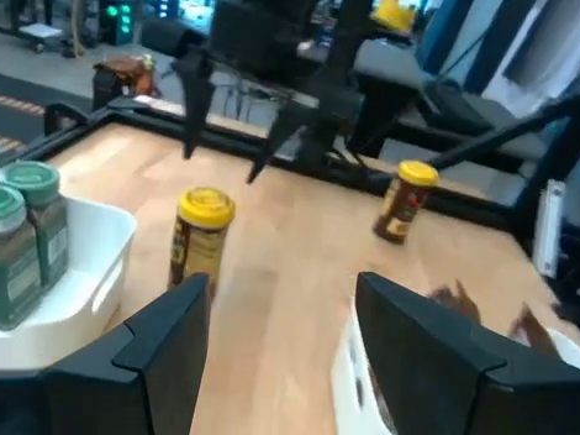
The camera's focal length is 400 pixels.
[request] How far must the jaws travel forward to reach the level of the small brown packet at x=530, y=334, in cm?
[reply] 13.2 cm
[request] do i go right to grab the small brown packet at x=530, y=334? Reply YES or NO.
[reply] YES
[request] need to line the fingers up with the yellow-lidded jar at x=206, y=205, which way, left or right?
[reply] left
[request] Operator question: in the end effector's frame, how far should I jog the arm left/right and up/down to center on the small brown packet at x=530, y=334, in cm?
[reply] right 18.4 cm; down 10.5 cm
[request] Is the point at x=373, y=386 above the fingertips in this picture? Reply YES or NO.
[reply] NO
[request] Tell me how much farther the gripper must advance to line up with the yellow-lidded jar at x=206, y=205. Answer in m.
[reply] 0.223 m
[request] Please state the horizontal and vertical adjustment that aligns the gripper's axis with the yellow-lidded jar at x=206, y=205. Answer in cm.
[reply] left 4.2 cm; down 4.2 cm
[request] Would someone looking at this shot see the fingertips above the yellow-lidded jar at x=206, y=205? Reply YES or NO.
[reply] NO
